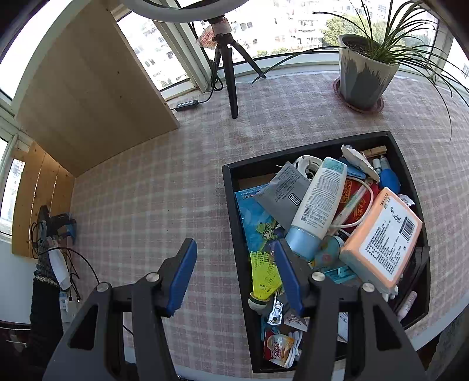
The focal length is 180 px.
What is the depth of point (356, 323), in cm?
4.9
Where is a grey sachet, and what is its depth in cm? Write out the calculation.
Pixel: (284, 190)
Edges: (269, 214), (305, 177)
Span in the image = sqrt((305 - 269)^2 + (214 - 177)^2) = 52 px
Physical span: about 7.3 cm
Depth = focal length * physical span / span in the image = 180 * 7.3 / 52 = 25.3 cm
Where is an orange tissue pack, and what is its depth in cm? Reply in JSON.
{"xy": [383, 237], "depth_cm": 15.3}
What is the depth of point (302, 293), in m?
0.07
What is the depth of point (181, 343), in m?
0.26
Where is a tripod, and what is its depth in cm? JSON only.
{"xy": [229, 64], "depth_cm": 28.3}
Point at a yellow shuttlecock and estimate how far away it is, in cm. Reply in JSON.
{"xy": [263, 275], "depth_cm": 21.0}
